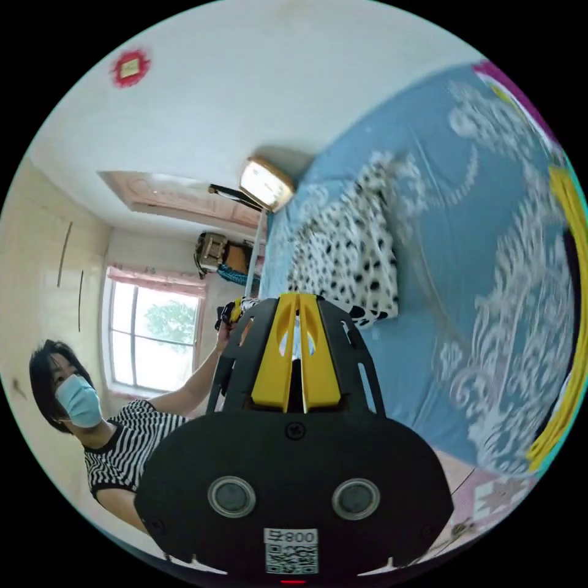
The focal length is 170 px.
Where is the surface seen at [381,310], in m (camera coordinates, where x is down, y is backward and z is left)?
(0.025, -0.318, -0.178)

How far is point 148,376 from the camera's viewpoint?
8.290ft

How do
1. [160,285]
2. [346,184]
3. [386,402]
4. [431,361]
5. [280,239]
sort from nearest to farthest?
[431,361] → [386,402] → [346,184] → [280,239] → [160,285]

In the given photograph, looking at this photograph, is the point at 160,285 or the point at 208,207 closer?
the point at 208,207

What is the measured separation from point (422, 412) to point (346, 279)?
0.344m

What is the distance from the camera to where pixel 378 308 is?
1.081 ft

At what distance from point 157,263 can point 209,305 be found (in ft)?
3.963

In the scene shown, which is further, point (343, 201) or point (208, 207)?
point (208, 207)

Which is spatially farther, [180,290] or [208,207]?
[180,290]

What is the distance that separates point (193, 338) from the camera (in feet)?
9.603

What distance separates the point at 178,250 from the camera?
2509 mm

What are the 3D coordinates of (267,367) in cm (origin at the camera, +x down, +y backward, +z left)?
(3.0, -7.1, 1.1)

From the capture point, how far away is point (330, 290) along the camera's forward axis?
19.17 inches

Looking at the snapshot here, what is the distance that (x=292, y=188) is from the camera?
2.770 feet

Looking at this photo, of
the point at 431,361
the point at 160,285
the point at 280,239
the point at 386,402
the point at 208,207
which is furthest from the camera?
the point at 160,285

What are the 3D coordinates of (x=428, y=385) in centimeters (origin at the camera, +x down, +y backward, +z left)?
(14.2, -20.6, -22.0)

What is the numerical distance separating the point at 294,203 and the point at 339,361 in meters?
0.953

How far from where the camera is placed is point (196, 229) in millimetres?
2019

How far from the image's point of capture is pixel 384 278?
0.323 metres

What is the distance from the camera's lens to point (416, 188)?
26.6 centimetres

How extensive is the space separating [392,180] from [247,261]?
231.2 centimetres

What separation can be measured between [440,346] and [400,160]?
16.68 inches
